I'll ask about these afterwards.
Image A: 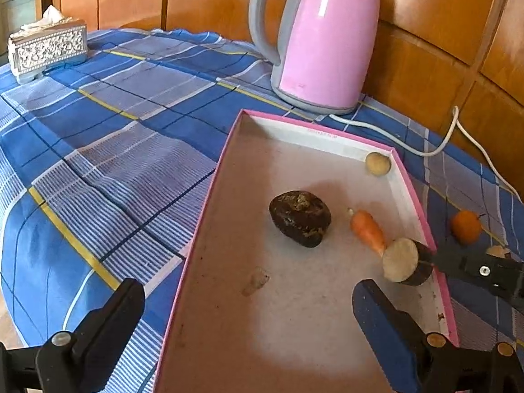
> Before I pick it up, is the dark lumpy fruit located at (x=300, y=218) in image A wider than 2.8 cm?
Yes.
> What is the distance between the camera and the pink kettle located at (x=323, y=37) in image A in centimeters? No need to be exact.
The depth is 31 cm.
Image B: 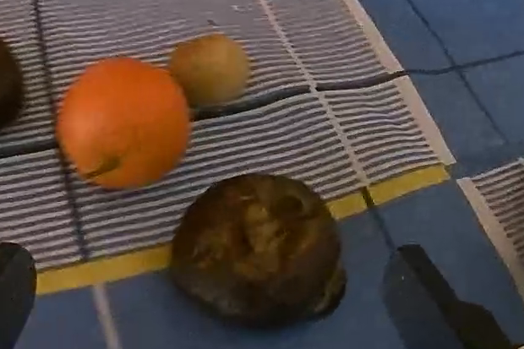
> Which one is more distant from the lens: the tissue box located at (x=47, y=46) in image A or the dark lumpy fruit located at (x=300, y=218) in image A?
The tissue box is farther.
